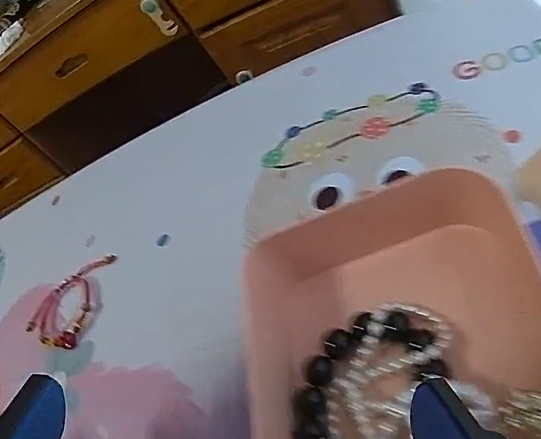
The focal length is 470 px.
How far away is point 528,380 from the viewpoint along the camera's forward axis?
0.180 metres

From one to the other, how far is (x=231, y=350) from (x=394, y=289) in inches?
4.03

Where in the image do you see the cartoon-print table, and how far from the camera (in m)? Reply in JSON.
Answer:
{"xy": [188, 194], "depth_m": 0.375}

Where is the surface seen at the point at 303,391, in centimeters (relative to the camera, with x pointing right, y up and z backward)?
(1.7, -8.2, -21.5)

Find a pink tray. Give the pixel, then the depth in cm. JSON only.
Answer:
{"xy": [508, 225], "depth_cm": 20.0}

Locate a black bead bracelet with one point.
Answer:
[313, 408]

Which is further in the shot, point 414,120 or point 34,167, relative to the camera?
point 34,167

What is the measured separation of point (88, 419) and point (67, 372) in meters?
0.053

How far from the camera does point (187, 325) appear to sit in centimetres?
30.0

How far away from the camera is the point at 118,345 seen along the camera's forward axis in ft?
1.045

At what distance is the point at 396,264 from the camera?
25.3 centimetres

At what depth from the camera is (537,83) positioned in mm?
275

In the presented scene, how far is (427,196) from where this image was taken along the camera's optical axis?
0.765 ft

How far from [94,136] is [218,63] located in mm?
365

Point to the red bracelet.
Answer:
(69, 305)

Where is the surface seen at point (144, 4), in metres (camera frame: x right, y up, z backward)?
(-0.225, 0.404, -0.783)

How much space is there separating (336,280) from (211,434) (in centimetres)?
11.3

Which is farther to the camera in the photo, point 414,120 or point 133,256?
point 133,256

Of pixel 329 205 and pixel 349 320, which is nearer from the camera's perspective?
pixel 349 320

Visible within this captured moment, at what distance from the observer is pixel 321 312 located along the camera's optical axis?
0.255 metres

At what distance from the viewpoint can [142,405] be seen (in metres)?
0.278
